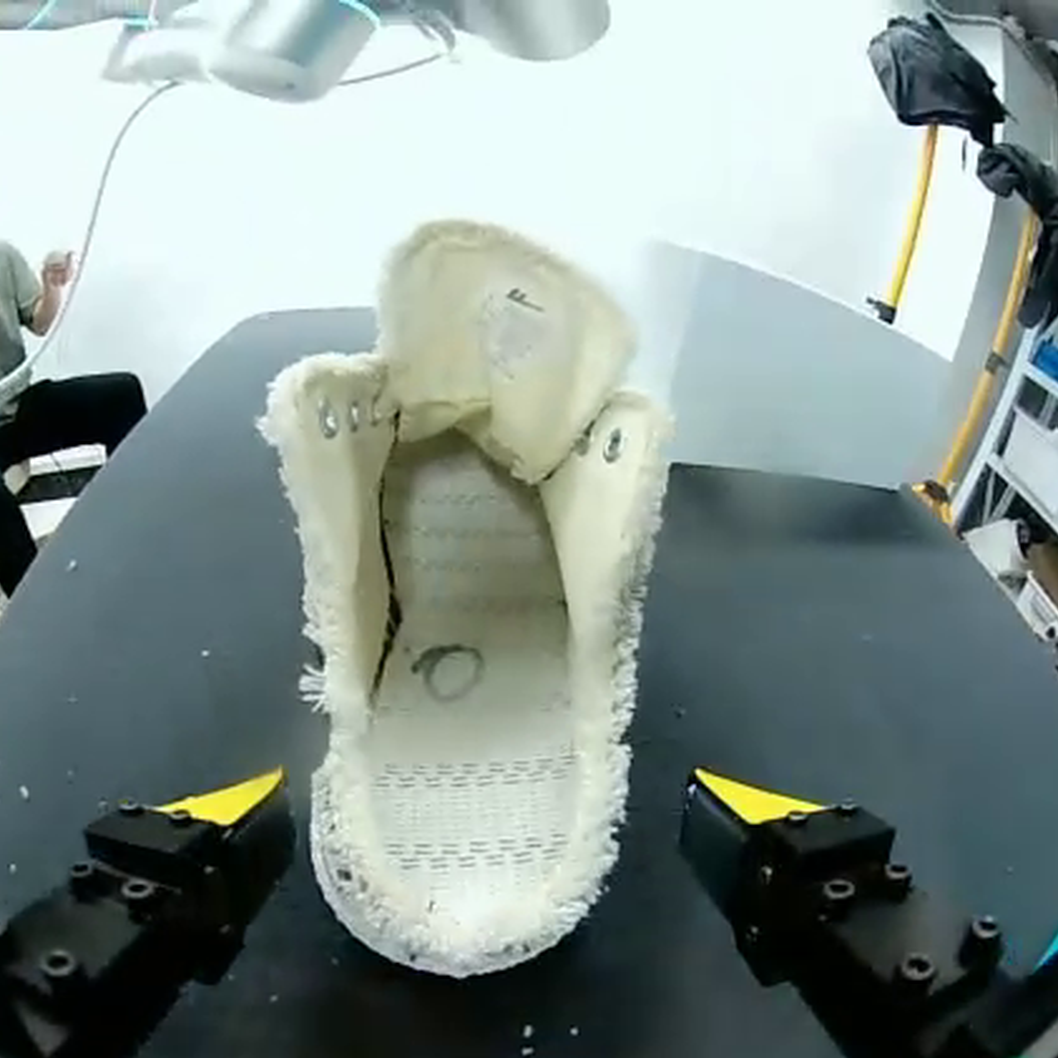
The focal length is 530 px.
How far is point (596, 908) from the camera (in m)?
0.127
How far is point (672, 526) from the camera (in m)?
0.273
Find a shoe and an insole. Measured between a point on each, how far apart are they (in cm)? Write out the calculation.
Shoe: at (458, 554), depth ≈ 21.9 cm
Insole: at (471, 742), depth ≈ 15.1 cm
Gap in the image plane ≈ 6.1 cm
Depth gap = 21.9 − 15.1 = 6.8 cm
Distance = √(gap in the image plane² + depth gap²) = √(6.1² + 6.8²) = 9.1 cm
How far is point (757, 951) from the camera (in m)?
0.068
